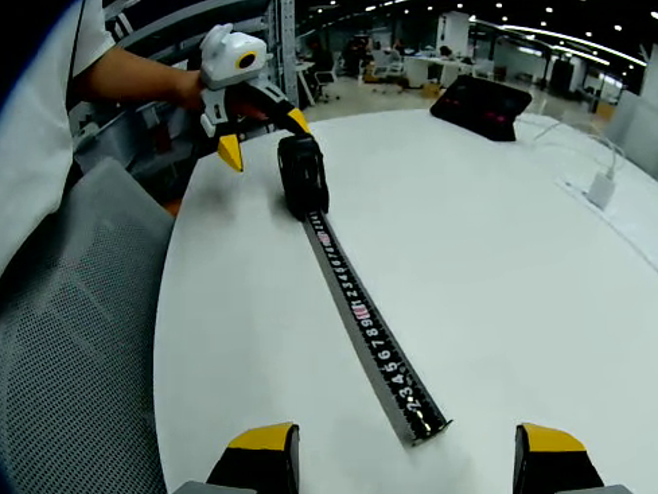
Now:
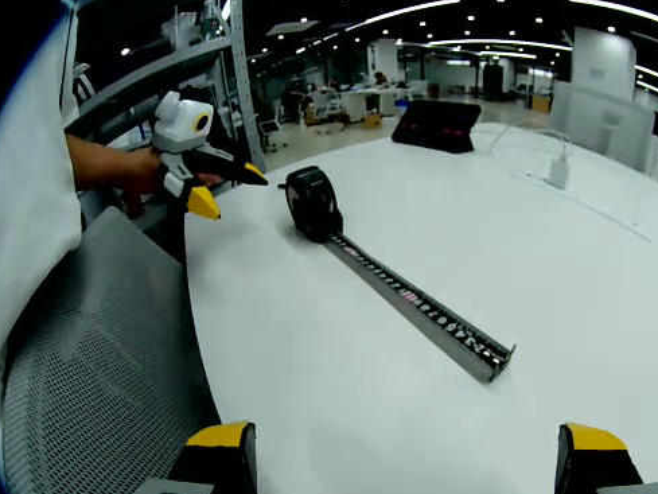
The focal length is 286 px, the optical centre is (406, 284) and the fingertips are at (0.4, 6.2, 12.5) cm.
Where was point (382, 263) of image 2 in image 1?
[350, 260]
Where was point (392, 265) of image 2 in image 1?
[360, 264]
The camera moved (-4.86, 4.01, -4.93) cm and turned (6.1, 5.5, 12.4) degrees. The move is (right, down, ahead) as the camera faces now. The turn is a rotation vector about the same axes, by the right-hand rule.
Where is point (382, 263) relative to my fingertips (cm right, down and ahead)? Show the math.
In image 1: (350, 260)
Lens distortion: small
Corrected for the turn = (350, 260) rotated by (-6.1, -5.5, -12.4) degrees = (320, 306)
Parallax in x = 320 - 382 = -62 px
Pixels from centre = 320 - 406 = -86 px
Depth = (focal length · move right - pixels from centre · move ahead) / parallax = (286 · (-4.86) - (-86) · (-4.93)) / (-62) = (-1389.96 - 423.98) / (-62) = -1813.94 / (-62) = 29.3 cm
Right of the camera = (x - centre x) · depth / focal length = (382 - 406) · 29.3 / 286 = -2.5 cm
Down from the camera = (y - centre y) · depth / focal length = (263 - 284) · 29.3 / 286 = -2.2 cm
Offset = (right, down, depth) - fingertips = (-2.5, -2.2, 29.3) - (0.4, 6.2, 12.5) = (-2.9, -8.4, 16.8) cm
Between the fingers? no
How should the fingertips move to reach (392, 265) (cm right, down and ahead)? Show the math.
In image 1: (360, 264)
Lens distortion: small
Corrected for the turn = (360, 264) rotated by (-6.1, -5.5, -12.4) degrees = (331, 308)
Parallax in x = 331 - 392 = -61 px
Pixels from centre = 331 - 406 = -75 px
Depth = (focal length · move right - pixels from centre · move ahead) / parallax = (286 · (-4.86) - (-75) · (-4.93)) / (-61) = (-1389.96 - 369.75) / (-61) = -1759.71 / (-61) = 28.8 cm
Right of the camera = (x - centre x) · depth / focal length = (392 - 406) · 28.8 / 286 = -1.4 cm
Down from the camera = (y - centre y) · depth / focal length = (265 - 284) · 28.8 / 286 = -1.9 cm
Offset = (right, down, depth) - fingertips = (-1.4, -1.9, 28.8) - (0.4, 6.2, 12.5) = (-1.8, -8.1, 16.3) cm
Between the fingers? no
